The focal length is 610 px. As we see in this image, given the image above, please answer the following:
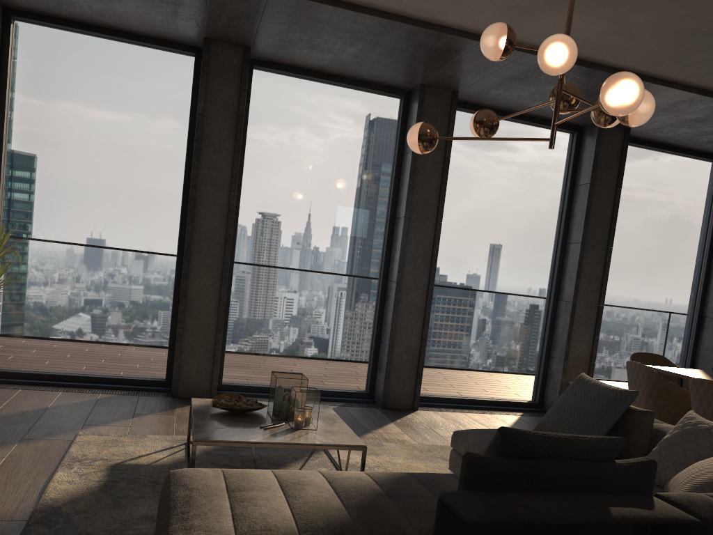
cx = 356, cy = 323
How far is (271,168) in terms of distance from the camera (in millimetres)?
5585

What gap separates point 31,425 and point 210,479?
2.25m

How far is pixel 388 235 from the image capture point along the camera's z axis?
5915mm

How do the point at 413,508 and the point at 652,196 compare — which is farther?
the point at 652,196

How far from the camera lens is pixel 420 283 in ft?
19.1

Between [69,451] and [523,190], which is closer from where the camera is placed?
[69,451]

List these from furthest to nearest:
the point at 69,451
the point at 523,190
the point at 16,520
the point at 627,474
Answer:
the point at 523,190 > the point at 69,451 > the point at 16,520 > the point at 627,474

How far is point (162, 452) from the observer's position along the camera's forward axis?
12.4 feet

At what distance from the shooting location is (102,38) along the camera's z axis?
5.09m

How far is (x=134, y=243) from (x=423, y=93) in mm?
2908

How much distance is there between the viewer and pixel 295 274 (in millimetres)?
5754

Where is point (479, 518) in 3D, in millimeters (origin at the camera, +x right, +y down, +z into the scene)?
(368, 583, 1840)

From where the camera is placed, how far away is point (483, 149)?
6.12 meters

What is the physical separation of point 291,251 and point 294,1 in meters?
2.19

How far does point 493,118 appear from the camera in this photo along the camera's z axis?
396cm

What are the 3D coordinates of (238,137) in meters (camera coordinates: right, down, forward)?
(-1.00, -1.57, 5.19)

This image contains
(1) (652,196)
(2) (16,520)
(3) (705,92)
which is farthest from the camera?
(1) (652,196)

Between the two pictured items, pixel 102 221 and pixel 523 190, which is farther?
pixel 523 190

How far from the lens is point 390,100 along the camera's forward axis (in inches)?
229

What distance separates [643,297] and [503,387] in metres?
1.93

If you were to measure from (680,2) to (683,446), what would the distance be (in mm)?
2597

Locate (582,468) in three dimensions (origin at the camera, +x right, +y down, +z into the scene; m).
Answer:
(0.80, 0.51, 2.18)

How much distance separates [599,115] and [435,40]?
1497 millimetres
